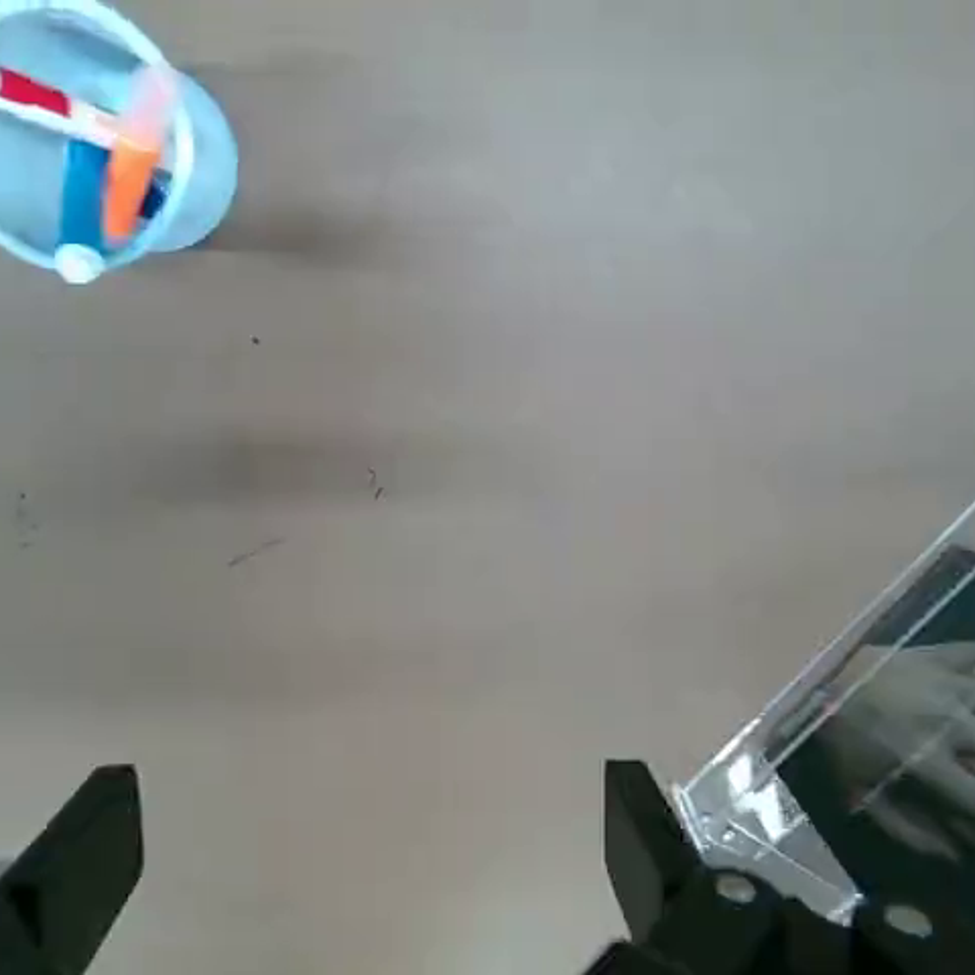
- How far are the tips of the gripper jaws from the book seen at (965,713)?
a. 67.4 cm
b. 242.5 cm
c. 127.8 cm
d. 35.5 cm
- d.
